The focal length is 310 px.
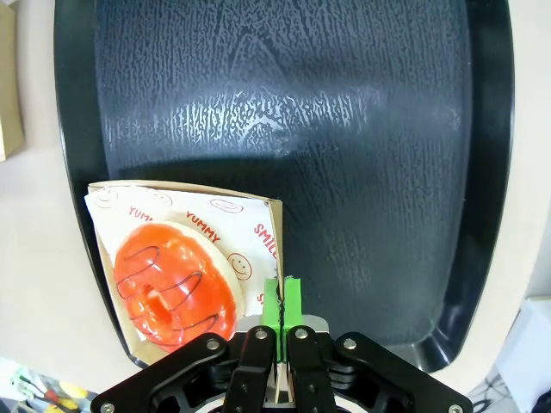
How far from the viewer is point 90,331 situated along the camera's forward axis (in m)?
0.271

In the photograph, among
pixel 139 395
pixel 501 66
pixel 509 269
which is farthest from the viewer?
pixel 509 269

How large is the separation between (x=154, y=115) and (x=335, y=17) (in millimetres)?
127

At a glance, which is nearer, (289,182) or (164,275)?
(164,275)

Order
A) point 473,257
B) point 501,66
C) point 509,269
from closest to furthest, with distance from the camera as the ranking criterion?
1. point 501,66
2. point 473,257
3. point 509,269

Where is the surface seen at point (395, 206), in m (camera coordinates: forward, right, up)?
(0.197, 0.079, 0.004)

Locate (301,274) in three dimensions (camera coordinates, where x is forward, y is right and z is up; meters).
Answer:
(0.220, 0.018, -0.043)

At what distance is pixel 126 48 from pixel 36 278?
246mm

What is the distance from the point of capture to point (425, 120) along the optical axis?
6.91 inches

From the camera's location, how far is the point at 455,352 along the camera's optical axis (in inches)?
8.41

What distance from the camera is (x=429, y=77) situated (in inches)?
6.50

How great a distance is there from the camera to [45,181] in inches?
8.33

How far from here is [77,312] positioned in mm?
263

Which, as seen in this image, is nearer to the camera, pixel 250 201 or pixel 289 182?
pixel 250 201

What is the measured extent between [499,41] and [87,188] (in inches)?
11.26

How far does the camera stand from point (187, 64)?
17.2cm

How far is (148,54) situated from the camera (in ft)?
0.557

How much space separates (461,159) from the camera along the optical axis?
0.596ft

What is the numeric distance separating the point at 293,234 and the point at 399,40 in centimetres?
14.3

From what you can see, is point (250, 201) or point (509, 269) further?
point (509, 269)

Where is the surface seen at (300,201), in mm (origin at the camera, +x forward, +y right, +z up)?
(200, 16, 8)

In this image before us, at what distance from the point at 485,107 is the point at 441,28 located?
0.190ft

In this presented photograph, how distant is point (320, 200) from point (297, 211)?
0.017 metres
